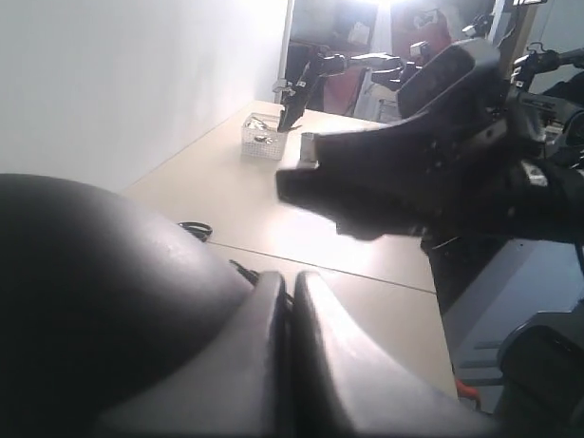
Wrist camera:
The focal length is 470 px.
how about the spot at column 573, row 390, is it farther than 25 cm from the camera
yep
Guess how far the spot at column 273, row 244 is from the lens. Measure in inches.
33.0 in
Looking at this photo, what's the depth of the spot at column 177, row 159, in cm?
115.9 cm
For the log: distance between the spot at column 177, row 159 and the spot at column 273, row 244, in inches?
17.8 in
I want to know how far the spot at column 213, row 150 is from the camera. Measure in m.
1.248 m
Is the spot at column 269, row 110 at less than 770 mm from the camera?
nope
